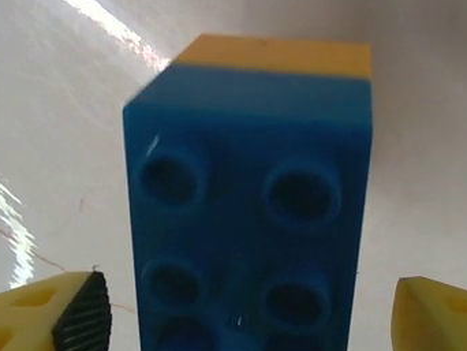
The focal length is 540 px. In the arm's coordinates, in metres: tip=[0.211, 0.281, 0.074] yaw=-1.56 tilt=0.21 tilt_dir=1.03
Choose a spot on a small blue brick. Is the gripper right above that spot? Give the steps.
Small blue brick: pixel (249, 161)
Where the gripper would land: (249, 298)
Error right in the image ~ 0.002 m
Error up in the image ~ 0.036 m
Image right, in the arm's axes = (cos(yaw), sin(yaw)) = (cos(-1.56), sin(-1.56)) = (0.011, -1.000)
Image up, in the arm's axes = (-sin(yaw), cos(yaw)) = (1.000, 0.011)
Move = error right * image right + error up * image up = 0.002 * (0.011, -1.000) + 0.036 * (1.000, 0.011) = (0.036, -0.002) m
New position = tip + move = (0.211, 0.281) + (0.036, -0.002) = (0.247, 0.279) m
Length of the move = sqrt(0.036**2 + (-0.002)**2) = 0.036 m
Lined up (within 0.02 m)? 0.036 >= 0.02, so no
